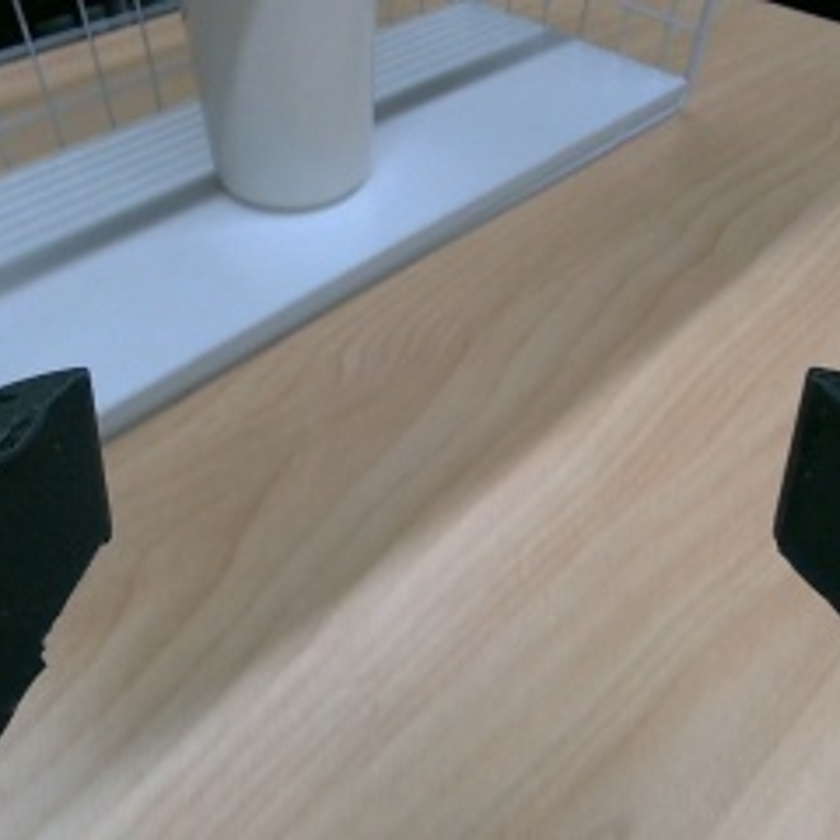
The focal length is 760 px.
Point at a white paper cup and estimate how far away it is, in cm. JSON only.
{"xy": [281, 50], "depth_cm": 25.3}
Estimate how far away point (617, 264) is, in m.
0.308
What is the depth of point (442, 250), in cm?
31.3
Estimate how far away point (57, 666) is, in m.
0.194
